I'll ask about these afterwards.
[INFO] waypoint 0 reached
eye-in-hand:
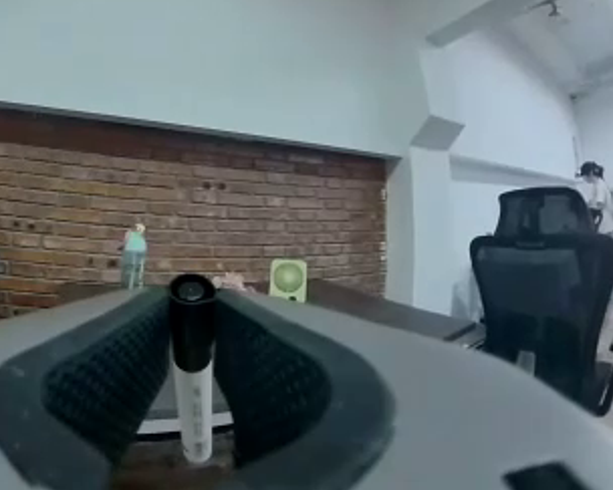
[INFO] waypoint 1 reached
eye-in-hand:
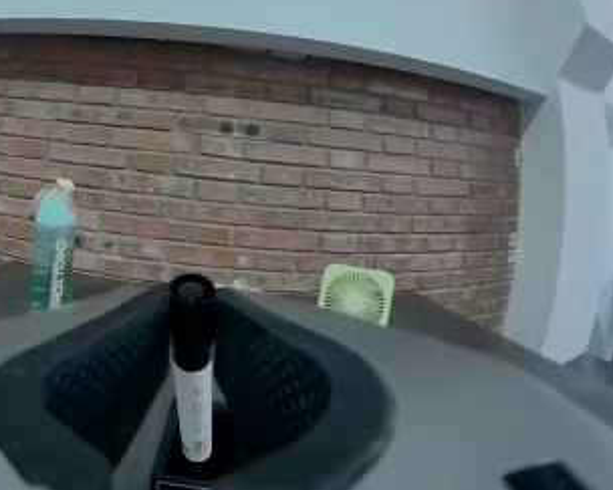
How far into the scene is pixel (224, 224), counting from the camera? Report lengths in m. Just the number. 0.798
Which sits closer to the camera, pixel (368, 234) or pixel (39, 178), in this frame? pixel (39, 178)
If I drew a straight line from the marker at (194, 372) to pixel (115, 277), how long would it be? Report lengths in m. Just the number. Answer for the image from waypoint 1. 0.761
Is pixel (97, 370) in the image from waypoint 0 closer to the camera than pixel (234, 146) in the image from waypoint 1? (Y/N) Y
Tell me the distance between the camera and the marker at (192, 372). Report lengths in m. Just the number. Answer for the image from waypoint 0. 0.122
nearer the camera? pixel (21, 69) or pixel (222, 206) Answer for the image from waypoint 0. pixel (21, 69)
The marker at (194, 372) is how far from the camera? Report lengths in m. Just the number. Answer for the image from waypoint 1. 0.121
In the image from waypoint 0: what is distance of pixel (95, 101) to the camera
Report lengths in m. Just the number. 0.840
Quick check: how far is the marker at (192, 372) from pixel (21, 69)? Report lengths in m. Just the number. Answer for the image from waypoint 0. 1.270
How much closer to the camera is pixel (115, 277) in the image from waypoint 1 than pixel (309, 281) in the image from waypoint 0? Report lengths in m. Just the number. 0.858
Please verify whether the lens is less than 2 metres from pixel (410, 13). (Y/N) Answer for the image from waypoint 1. Y
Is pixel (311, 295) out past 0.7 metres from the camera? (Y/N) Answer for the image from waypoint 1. Y
